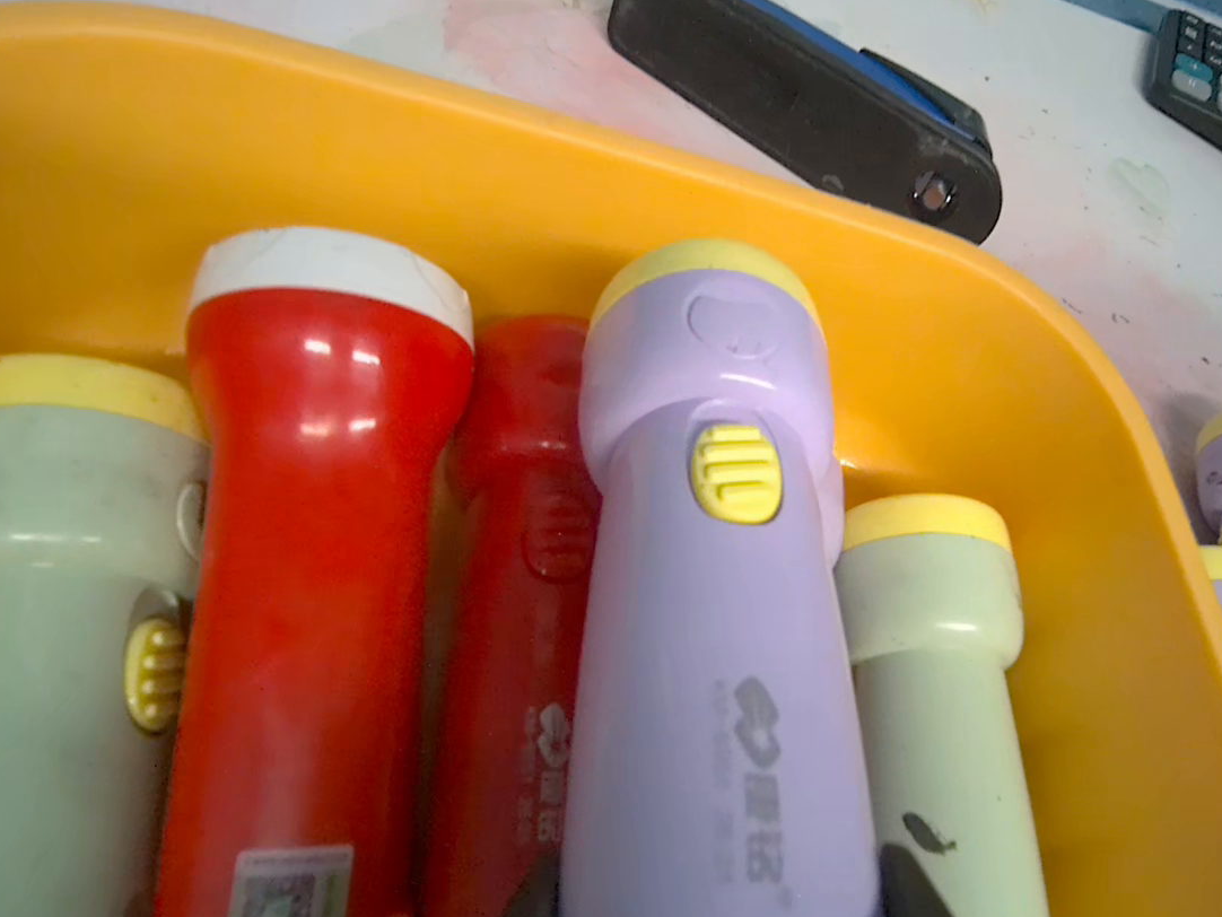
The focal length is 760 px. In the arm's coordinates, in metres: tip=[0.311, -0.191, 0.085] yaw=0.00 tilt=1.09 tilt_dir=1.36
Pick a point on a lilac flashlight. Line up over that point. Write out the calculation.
Lilac flashlight: at (706, 617)
Spot straight below the gripper: (723, 856)
Offset right in the picture ~ -0.008 m
Offset up in the picture ~ 0.023 m
Picture right, in the arm's axes = (cos(yaw), sin(yaw)) = (cos(0.00), sin(0.00)) = (1.000, 0.000)
Picture up, in the arm's axes = (-sin(yaw), cos(yaw)) = (0.000, 1.000)
Move = offset right * picture right + offset up * picture up = -0.008 * (1.000, 0.000) + 0.023 * (0.000, 1.000) = (-0.008, 0.023) m
Target = tip + move = (0.311, -0.191) + (-0.008, 0.023) = (0.303, -0.168) m
Length of the move = sqrt((-0.008)**2 + 0.023**2) = 0.024 m
Lined up before moving (within 0.02 m)? 0.024 >= 0.02, so no
